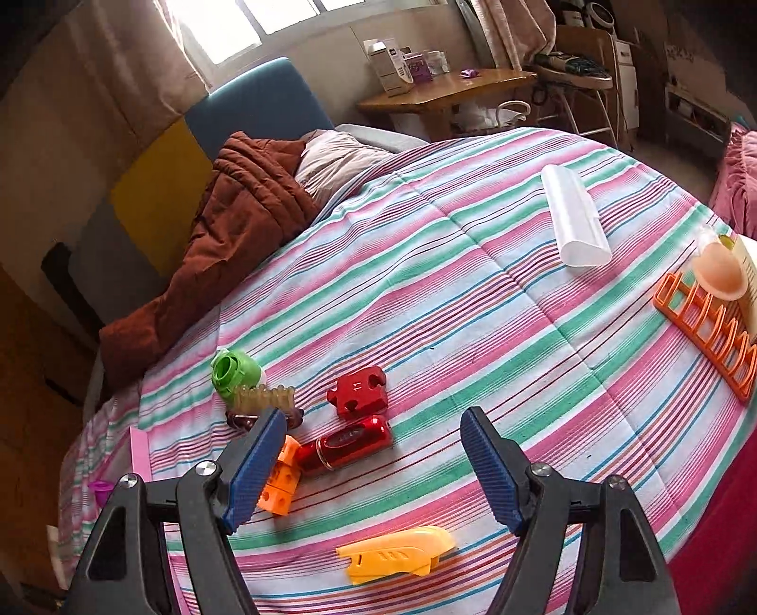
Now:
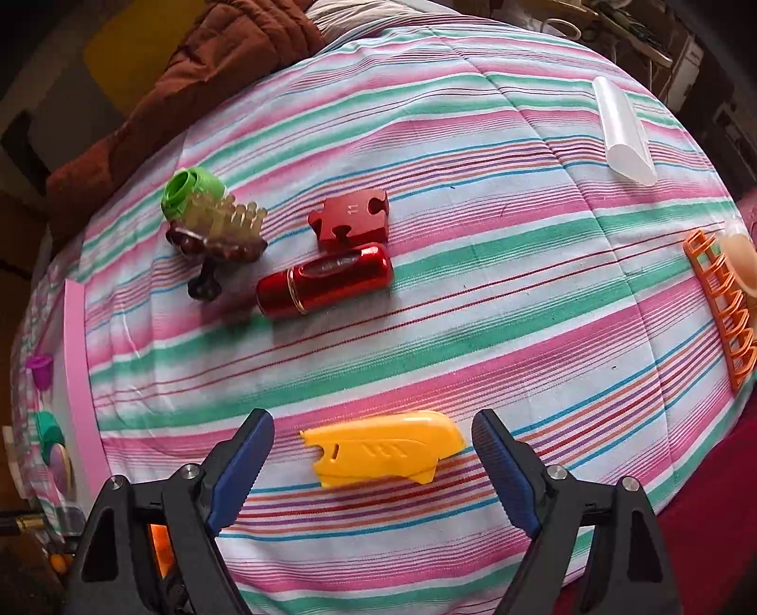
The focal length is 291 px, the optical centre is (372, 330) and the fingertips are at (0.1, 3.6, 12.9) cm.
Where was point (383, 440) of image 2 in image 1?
[392, 549]
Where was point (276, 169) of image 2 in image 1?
[298, 350]
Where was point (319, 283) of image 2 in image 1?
[339, 450]
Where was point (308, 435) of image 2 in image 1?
[340, 550]
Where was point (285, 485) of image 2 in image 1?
[328, 588]
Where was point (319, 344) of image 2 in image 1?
[345, 488]
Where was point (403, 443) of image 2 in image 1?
[406, 549]
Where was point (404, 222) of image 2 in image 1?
[398, 388]
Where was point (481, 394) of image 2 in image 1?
[469, 508]
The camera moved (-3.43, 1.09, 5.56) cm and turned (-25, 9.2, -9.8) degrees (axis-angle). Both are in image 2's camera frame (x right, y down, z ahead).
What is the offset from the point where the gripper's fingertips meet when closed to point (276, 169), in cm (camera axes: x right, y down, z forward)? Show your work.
In image 1: (298, 350)
Lens distortion: too large to triangulate
Depth by eye ≈ 19.3 cm
Right of the camera ≈ -7.5 cm
Down from the camera ≈ -12.6 cm
From the fingertips = (right, down, depth) − fingertips = (-7.5, -12.6, 19.3) − (0.1, 3.6, 12.9) = (-7.6, -16.2, 6.4) cm
Is that point where the fingertips would close? no
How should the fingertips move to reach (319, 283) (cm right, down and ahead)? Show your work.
In image 1: (339, 450)
Lens distortion: too large to triangulate
Depth by eye ≈ 13.9 cm
Right of the camera = (x − centre x) × depth ÷ focal length = (319 − 372) × 13.9 ÷ 291 = -2.5 cm
Down from the camera = (y − centre y) × depth ÷ focal length = (283 − 330) × 13.9 ÷ 291 = -2.2 cm
From the fingertips = (right, down, depth) − fingertips = (-2.5, -2.2, 13.9) − (0.1, 3.6, 12.9) = (-2.6, -5.8, 1.0) cm
Is that point where the fingertips would close? no
